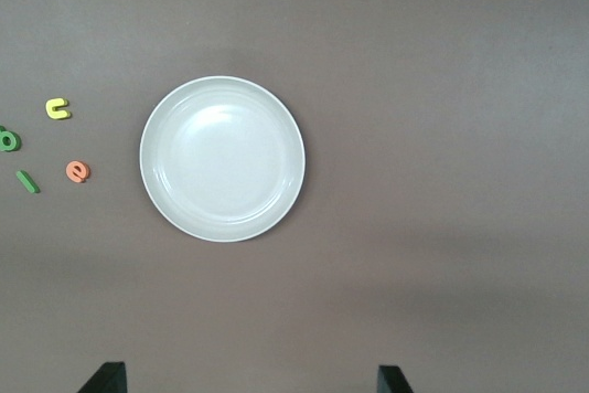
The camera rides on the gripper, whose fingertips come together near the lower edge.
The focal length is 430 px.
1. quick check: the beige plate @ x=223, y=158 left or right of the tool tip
left
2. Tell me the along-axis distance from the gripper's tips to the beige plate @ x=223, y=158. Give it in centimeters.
38.1
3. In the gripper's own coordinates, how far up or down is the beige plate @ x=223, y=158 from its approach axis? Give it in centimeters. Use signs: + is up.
9.2
